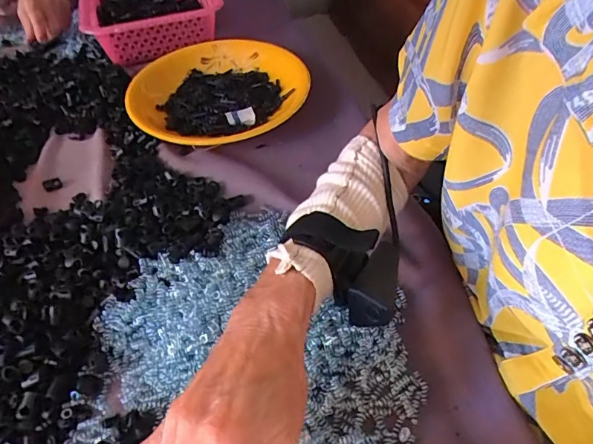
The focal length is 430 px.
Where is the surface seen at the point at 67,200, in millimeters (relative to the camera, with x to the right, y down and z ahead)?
(-272, -25, 511)

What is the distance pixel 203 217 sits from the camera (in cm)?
45.7

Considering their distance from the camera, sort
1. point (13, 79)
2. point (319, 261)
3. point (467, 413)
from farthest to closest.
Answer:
point (13, 79), point (467, 413), point (319, 261)

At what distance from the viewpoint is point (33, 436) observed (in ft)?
1.084

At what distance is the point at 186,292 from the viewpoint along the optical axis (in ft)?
1.269

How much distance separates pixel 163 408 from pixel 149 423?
1.4cm

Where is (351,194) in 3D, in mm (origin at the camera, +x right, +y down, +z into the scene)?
(44, -22, 344)

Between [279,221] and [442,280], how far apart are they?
0.581 feet

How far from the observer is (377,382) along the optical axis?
13.91 inches

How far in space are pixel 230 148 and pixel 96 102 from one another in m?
0.216

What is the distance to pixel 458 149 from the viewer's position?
0.987ft

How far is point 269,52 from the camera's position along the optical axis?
643 millimetres

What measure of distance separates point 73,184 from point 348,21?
131.5 centimetres

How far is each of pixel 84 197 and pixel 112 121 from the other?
126 mm

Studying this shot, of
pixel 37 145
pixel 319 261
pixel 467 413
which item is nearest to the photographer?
pixel 319 261

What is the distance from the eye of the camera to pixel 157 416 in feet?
1.119

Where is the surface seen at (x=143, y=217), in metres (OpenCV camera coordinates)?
(-0.163, -0.005, 0.458)

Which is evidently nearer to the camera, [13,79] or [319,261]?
[319,261]

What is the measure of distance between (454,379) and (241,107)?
41.8 cm

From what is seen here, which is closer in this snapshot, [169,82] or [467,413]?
[467,413]

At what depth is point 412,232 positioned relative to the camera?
0.436 m

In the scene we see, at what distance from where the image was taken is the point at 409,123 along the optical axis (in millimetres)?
318

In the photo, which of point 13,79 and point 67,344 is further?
point 13,79
